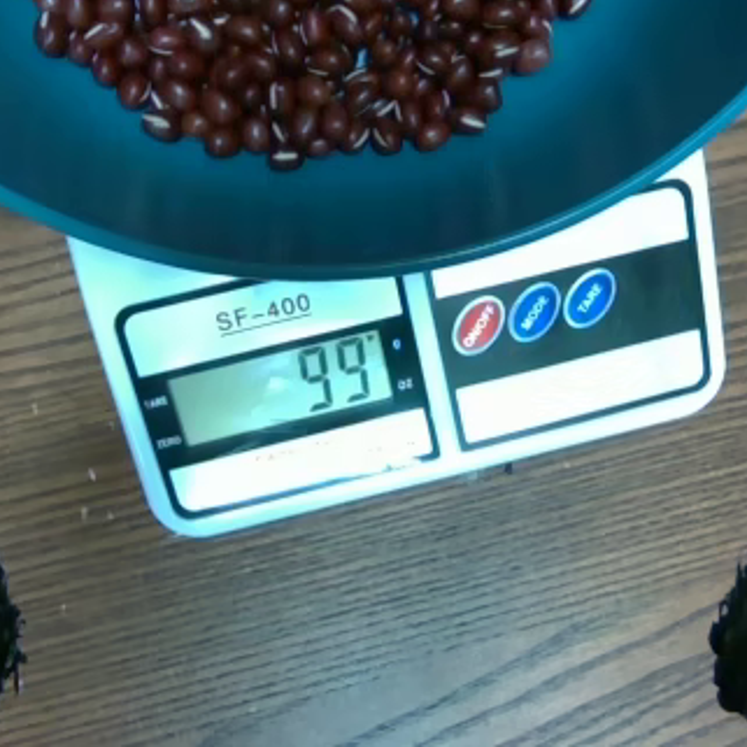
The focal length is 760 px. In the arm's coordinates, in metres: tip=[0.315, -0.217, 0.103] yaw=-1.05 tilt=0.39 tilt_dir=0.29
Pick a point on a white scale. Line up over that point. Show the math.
White scale: at (317, 394)
Spot straight below the gripper: (346, 436)
Error right in the image: about -0.007 m
Error up in the image: about 0.011 m
Image right, in the arm's axes = (cos(yaw), sin(yaw)) = (cos(-1.05), sin(-1.05)) = (0.498, -0.867)
Image up, in the arm's axes = (-sin(yaw), cos(yaw)) = (0.867, 0.498)
Move = error right * image right + error up * image up = -0.007 * (0.498, -0.867) + 0.011 * (0.867, 0.498) = (0.006, 0.012) m
New position = tip + move = (0.315, -0.217) + (0.006, 0.012) = (0.321, -0.205) m
Distance to move = sqrt(0.006^2 + 0.012^2) = 0.013 m
Lined up before the move (within 0.02 m)? 0.013 < 0.02, so yes
